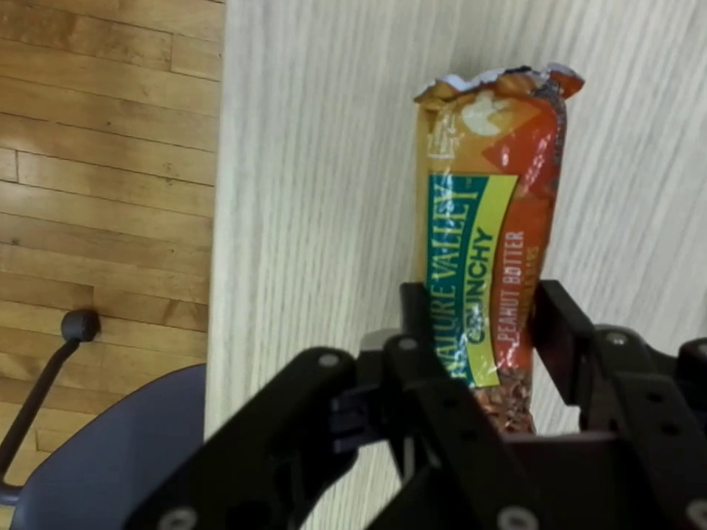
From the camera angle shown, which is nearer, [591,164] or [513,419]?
[513,419]

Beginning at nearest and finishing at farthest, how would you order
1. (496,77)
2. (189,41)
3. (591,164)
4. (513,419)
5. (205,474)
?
(205,474), (496,77), (513,419), (591,164), (189,41)

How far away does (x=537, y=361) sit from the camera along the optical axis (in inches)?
8.55

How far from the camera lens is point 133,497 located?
61.5cm

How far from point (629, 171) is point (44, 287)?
1076 millimetres

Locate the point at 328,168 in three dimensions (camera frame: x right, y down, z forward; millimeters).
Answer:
(-9, -34, 192)

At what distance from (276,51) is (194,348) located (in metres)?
0.951

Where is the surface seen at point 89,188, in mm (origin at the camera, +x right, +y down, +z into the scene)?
(-455, -132, 955)

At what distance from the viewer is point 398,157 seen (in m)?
0.190

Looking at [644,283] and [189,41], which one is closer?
[644,283]

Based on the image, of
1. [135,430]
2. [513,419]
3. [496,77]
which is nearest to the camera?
[496,77]

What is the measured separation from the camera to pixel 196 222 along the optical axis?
96.5 cm

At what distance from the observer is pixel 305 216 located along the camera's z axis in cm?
19.9

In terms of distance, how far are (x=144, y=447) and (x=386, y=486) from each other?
0.427 m

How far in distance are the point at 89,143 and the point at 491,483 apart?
995mm

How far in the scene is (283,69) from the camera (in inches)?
7.09

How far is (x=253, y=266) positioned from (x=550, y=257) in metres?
0.113

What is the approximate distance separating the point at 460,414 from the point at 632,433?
2.7 cm

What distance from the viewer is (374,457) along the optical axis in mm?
241

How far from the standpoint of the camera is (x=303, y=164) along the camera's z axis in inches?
7.56

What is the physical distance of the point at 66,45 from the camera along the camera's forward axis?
0.866 m

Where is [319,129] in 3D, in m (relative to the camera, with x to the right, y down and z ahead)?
(-0.011, -0.047, 0.187)

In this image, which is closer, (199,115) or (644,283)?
(644,283)
